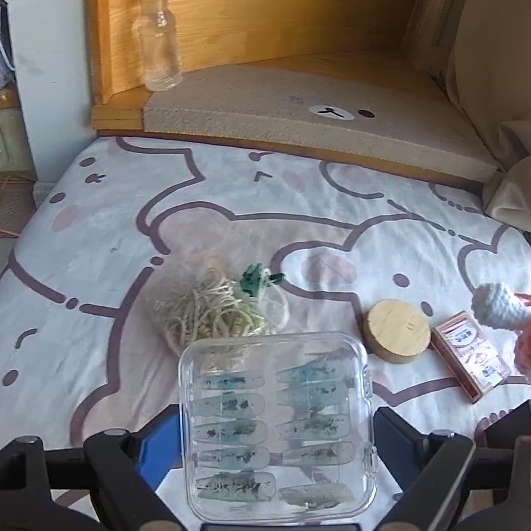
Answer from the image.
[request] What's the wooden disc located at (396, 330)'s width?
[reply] 0.064 metres
